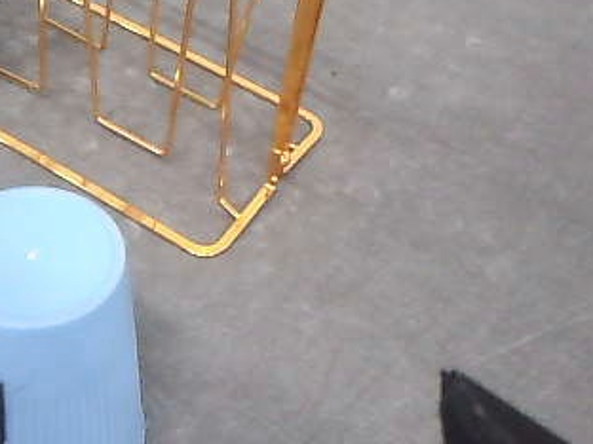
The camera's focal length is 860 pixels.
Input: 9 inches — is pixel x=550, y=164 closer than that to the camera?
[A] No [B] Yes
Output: A
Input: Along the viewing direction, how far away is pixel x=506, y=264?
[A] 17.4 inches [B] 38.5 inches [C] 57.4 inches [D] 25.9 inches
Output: A
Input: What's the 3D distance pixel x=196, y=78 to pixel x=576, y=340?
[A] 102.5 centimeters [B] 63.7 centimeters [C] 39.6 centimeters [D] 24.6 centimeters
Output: D
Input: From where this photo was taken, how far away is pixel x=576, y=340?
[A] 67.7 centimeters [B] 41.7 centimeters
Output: B
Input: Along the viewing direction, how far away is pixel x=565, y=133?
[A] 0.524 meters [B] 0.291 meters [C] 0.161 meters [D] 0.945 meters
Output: A
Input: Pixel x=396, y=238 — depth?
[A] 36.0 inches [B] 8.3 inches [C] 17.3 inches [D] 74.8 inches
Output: C
